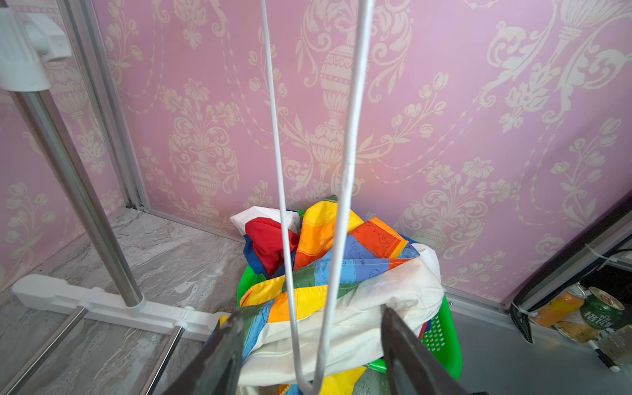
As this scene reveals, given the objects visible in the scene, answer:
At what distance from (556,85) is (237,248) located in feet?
2.120

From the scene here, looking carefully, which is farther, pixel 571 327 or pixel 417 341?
pixel 571 327

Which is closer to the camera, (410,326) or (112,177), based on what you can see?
(410,326)

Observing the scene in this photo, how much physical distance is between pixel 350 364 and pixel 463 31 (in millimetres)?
446

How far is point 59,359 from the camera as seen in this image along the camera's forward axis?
0.330 meters

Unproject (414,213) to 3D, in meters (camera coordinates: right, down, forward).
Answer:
(0.221, 0.039, 0.485)

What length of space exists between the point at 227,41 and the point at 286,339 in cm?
44.6

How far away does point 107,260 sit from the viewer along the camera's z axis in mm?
288

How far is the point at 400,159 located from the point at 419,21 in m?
0.204

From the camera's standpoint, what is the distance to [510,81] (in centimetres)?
33.4

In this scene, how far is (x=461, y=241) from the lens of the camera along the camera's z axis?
0.498 m

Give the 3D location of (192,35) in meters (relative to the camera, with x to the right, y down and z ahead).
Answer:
(-0.211, -0.259, 0.385)

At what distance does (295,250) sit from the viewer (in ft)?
1.260

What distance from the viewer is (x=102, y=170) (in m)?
0.514

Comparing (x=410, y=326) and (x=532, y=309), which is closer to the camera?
(x=410, y=326)

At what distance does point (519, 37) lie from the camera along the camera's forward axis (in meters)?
0.307

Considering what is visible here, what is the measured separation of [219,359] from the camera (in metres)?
0.070
